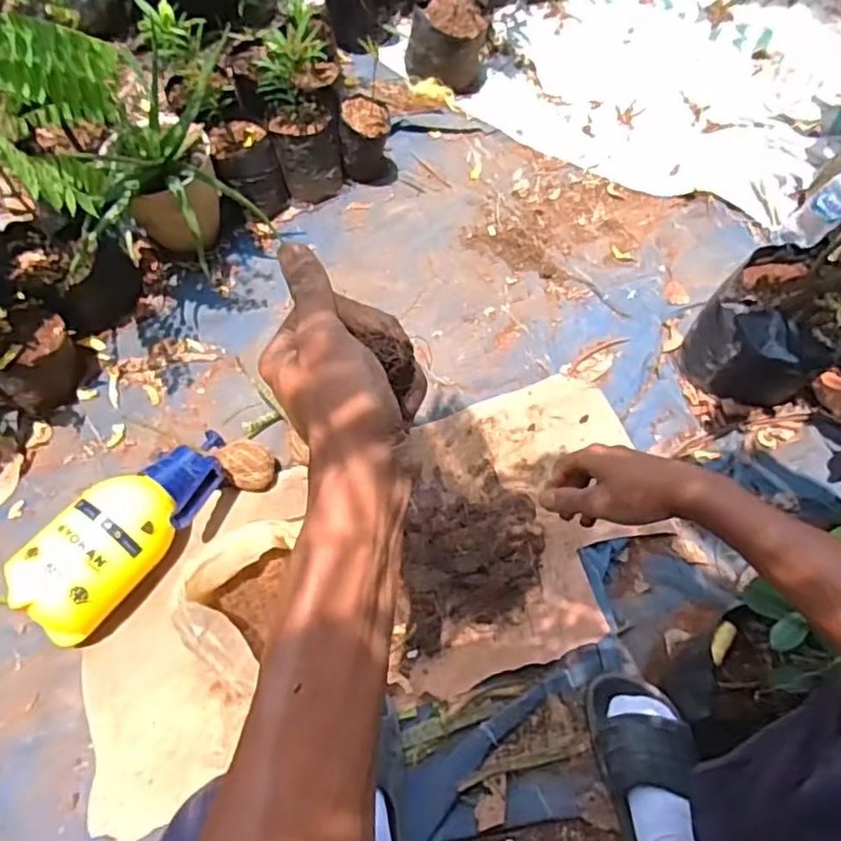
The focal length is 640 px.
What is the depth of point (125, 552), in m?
0.79
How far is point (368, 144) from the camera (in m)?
1.17
